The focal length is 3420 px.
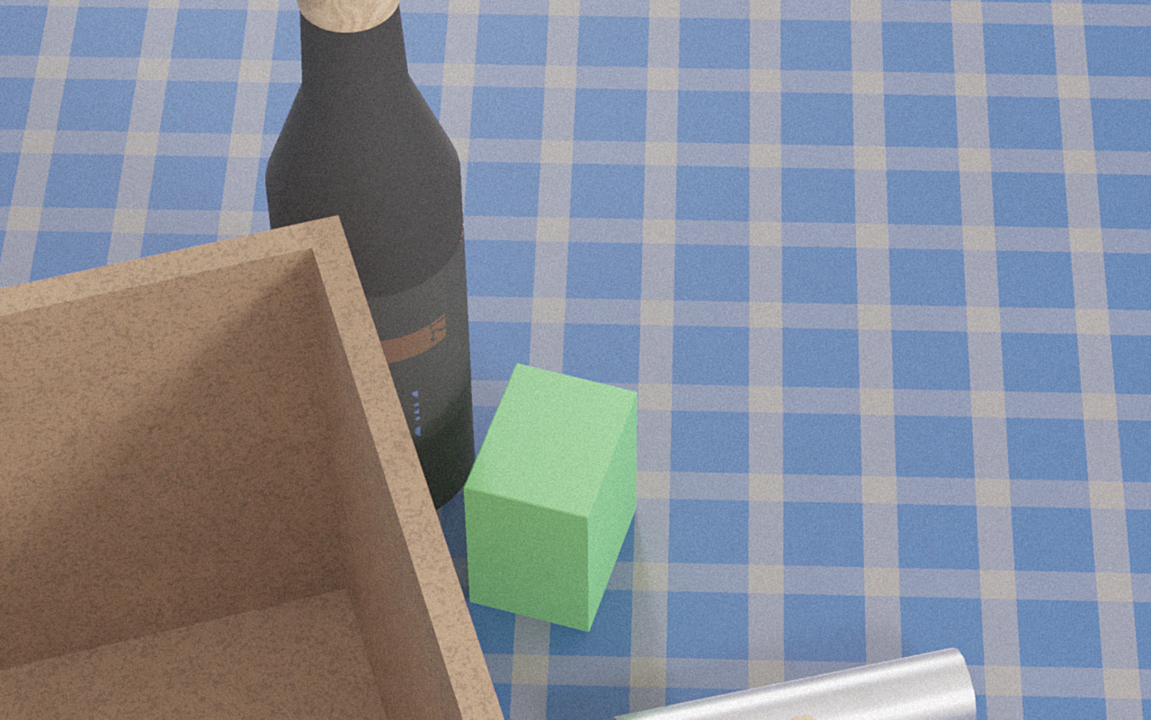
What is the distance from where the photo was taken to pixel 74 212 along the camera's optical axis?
1.224 metres

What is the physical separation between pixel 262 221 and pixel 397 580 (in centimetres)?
29.1

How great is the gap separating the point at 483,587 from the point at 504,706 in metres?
0.041

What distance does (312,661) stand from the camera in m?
1.096

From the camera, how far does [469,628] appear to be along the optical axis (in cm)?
90.0

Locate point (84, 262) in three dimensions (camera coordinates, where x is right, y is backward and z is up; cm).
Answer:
(-17.3, -120.9, 3.4)

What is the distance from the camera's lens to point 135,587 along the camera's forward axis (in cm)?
108.2

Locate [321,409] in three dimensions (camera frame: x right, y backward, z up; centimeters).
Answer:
(-7.7, -104.2, -1.5)

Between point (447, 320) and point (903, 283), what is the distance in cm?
20.0

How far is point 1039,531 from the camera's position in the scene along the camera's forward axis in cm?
113.0

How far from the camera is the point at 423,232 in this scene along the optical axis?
103.3 centimetres

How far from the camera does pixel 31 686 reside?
1091mm

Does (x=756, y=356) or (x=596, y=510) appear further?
(x=756, y=356)

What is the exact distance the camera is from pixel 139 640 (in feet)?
3.615

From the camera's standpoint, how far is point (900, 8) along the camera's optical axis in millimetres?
1287

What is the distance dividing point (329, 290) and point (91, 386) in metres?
0.082

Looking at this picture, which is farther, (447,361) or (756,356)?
(756,356)

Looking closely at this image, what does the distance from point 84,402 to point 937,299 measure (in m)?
0.331

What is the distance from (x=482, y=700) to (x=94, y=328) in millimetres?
180

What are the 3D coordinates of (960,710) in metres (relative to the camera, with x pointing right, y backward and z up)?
(0.120, -1.062, -0.109)

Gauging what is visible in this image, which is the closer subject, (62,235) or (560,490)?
(560,490)
